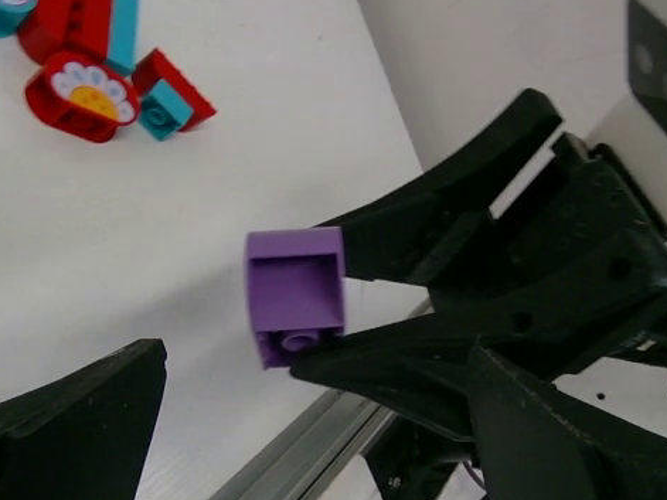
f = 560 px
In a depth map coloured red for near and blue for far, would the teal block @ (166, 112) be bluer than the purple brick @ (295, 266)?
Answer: yes
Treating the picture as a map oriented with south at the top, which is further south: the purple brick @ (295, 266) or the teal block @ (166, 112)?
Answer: the teal block
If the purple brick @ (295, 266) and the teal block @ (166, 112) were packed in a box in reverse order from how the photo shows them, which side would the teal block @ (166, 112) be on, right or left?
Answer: right
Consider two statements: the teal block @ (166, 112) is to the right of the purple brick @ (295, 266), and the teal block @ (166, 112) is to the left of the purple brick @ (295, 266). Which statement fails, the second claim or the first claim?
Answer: the first claim
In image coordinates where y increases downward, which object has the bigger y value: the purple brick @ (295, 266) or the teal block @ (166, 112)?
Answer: the purple brick
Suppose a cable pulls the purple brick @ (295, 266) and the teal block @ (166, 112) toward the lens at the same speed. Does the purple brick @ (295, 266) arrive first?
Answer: yes
